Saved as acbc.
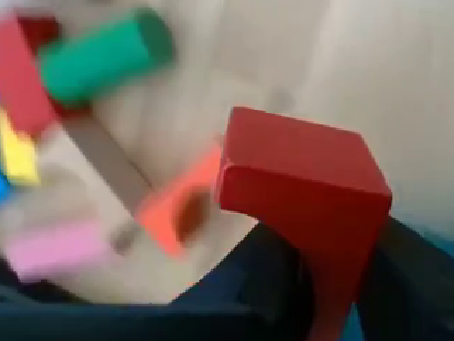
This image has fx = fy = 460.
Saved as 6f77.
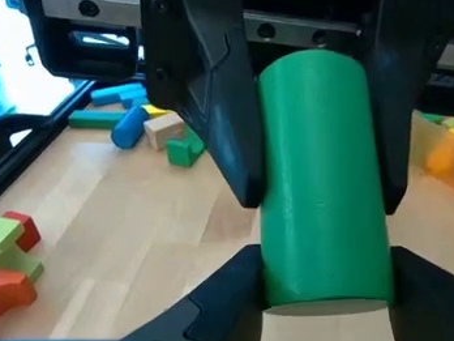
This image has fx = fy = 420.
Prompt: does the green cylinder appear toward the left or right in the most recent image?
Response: right

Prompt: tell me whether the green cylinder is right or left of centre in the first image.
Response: left

